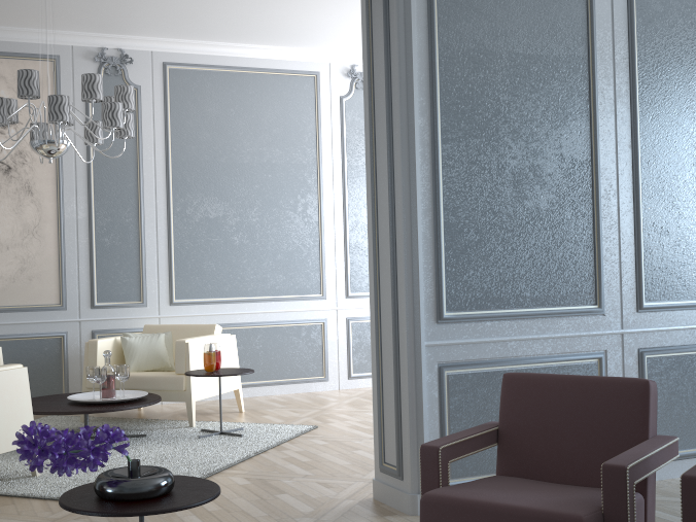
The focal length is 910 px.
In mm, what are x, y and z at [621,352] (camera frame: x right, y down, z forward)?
(1175, 395, 4000)

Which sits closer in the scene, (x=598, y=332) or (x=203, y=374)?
(x=598, y=332)

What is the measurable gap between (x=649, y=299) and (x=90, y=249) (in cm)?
407

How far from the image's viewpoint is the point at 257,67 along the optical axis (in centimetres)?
718

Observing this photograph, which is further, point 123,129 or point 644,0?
point 123,129

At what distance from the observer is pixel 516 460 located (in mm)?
2753

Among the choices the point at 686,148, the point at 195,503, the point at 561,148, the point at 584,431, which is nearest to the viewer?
the point at 195,503

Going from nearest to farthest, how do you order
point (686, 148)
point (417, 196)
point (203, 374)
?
point (417, 196) → point (686, 148) → point (203, 374)

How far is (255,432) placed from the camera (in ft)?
17.7

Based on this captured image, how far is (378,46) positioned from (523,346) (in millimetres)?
1357

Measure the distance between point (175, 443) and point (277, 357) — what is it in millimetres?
2129

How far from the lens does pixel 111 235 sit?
262 inches

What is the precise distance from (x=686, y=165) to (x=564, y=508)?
2.40 metres

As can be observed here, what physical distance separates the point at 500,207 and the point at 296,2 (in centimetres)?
290

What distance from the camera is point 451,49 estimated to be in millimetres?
3662

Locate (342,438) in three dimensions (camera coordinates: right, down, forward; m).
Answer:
(-0.03, 1.02, 5.24)

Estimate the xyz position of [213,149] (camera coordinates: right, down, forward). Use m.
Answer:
(-1.04, -0.86, 7.01)

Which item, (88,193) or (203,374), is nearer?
(203,374)

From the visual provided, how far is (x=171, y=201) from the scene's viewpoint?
6.85 m

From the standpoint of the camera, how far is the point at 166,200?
6.84m

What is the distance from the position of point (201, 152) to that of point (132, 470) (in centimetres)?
488

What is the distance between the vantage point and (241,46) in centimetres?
708

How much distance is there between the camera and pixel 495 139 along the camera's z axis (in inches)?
147
